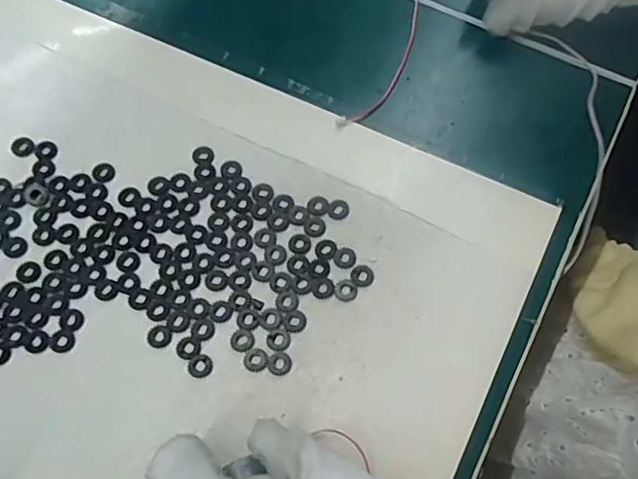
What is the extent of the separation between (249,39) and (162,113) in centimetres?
6.7

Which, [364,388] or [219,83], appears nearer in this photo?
[364,388]

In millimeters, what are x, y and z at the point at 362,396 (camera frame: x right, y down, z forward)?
(19, 69, 234)

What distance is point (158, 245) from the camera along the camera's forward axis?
10.78 inches

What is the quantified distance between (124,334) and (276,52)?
177 millimetres

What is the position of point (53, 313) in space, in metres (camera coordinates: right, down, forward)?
(-0.119, 0.035, 0.261)

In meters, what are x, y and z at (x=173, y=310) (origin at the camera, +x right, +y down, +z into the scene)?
(-0.066, 0.033, 0.258)

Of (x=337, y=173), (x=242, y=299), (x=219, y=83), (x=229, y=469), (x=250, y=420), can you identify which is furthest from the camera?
(x=219, y=83)

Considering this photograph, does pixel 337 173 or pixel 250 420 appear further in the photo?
pixel 337 173

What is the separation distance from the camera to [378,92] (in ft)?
1.016

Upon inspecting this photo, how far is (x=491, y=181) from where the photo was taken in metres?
0.282

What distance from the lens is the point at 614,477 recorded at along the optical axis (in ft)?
0.808

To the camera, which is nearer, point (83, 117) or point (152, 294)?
point (152, 294)

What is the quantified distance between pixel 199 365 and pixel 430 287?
0.366ft

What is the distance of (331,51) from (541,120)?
4.86 inches

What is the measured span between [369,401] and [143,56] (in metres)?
0.226

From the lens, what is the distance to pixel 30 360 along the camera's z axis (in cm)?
25.1

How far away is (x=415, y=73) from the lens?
1.034ft

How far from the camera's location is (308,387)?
0.780 feet

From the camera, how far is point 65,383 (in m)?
0.246

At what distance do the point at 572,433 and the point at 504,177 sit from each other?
143 millimetres

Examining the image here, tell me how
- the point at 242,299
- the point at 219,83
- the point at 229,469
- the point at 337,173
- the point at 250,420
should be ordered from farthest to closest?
the point at 219,83 > the point at 337,173 > the point at 242,299 > the point at 250,420 > the point at 229,469

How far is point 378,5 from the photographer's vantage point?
34.0cm
